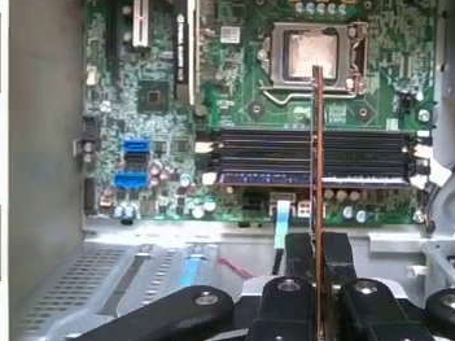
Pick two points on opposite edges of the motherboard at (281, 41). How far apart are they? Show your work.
Actual size ≈ 24.4 cm
Edges: (86, 34), (434, 47)
Apparent size = sqrt((434 - 86)^2 + (47 - 34)^2) = 348 px
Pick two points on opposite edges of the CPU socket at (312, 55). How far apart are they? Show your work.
Actual size ≈ 7.3 cm
Edges: (259, 53), (364, 58)
Apparent size = sqrt((364 - 259)^2 + (58 - 53)^2) = 105 px
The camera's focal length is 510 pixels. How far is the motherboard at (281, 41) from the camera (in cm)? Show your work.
Distance from the camera = focal length * actual size / apparent size = 510 * 24.4 / 348 = 35.8 cm
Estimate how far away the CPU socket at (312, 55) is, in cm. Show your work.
Distance from the camera = focal length * actual size / apparent size = 510 * 7.3 / 105 = 35.5 cm
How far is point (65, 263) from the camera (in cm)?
32.9
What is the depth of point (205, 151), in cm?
34.4
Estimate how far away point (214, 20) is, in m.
0.35
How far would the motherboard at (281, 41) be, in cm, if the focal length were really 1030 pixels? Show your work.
Distance from the camera = focal length * actual size / apparent size = 1030 * 24.4 / 348 = 72.2 cm
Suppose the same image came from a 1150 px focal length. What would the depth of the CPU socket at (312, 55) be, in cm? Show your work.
Distance from the camera = focal length * actual size / apparent size = 1150 * 7.3 / 105 = 80.0 cm
